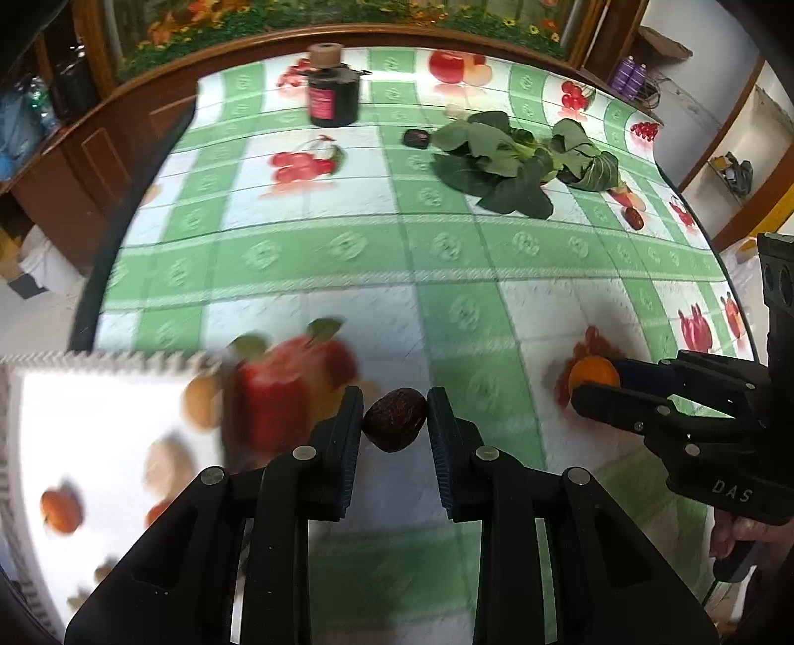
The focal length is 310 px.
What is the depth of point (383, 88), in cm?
30.3
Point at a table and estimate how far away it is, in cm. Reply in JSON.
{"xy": [347, 248], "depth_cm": 19.8}
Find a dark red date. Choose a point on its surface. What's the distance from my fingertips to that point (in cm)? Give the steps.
Where the fingertips would meet: at (392, 404), depth: about 13.1 cm
Dark red date: at (395, 419), depth: about 11.4 cm
Forward = object depth - fingertip depth = 11.4 - 13.1 = -1.7 cm
Right of the fingertips: about 0.1 cm
Down from the fingertips: about 0.2 cm
Total distance = sqrt(forward^2 + right^2 + down^2) = sqrt((-1.7)^2 + 0.1^2 + 0.2^2) = 1.7 cm
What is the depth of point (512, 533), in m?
0.05
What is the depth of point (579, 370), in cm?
13.8
